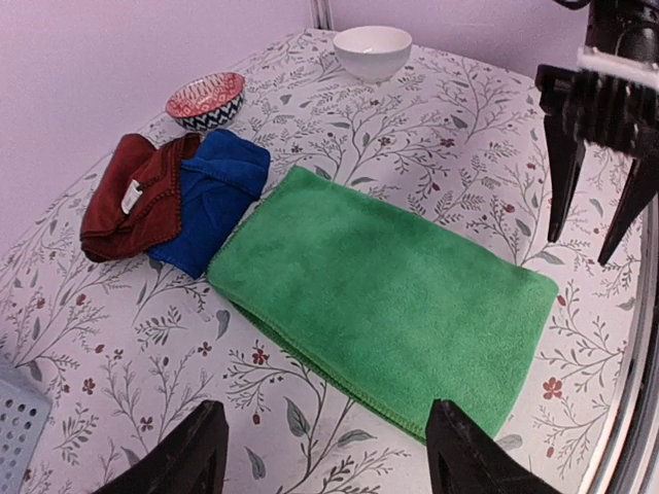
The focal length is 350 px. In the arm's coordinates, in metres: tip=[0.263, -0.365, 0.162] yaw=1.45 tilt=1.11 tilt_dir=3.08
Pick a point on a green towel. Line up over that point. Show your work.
Green towel: pixel (399, 309)
Spot straight below the gripper: (351, 452)
Offset right in the picture ≈ 0.039 m
Offset up in the picture ≈ 0.103 m
Picture right, in the arm's axes = (cos(yaw), sin(yaw)) = (cos(1.45), sin(1.45)) = (0.121, 0.993)
Picture up, in the arm's axes = (-sin(yaw), cos(yaw)) = (-0.993, 0.121)
Move = offset right · picture right + offset up · picture up = 0.039 · (0.121, 0.993) + 0.103 · (-0.993, 0.121) = (-0.098, 0.051) m
Target = tip + move = (0.263, -0.365) + (-0.098, 0.051) = (0.165, -0.314) m
Distance to move = √((-0.098)² + 0.051²) = 0.110 m
Lined up before the move (within 0.02 m)? 0.110 ≥ 0.02, so no
